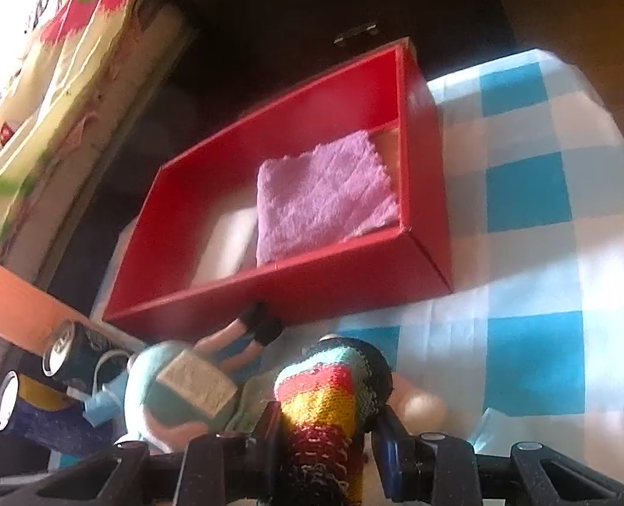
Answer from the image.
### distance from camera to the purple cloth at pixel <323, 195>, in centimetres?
34.3 cm.

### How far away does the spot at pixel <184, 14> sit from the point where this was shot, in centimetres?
78.2 cm.

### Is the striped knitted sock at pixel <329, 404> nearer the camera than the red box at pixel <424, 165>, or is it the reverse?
The striped knitted sock.

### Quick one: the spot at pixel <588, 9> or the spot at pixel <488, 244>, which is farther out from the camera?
The spot at pixel <588, 9>.

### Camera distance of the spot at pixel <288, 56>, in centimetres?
83.3 cm.

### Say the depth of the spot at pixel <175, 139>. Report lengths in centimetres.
74.6 cm.

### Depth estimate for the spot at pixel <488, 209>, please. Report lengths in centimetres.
26.8 cm.

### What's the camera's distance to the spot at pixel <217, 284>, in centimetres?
27.8 cm.

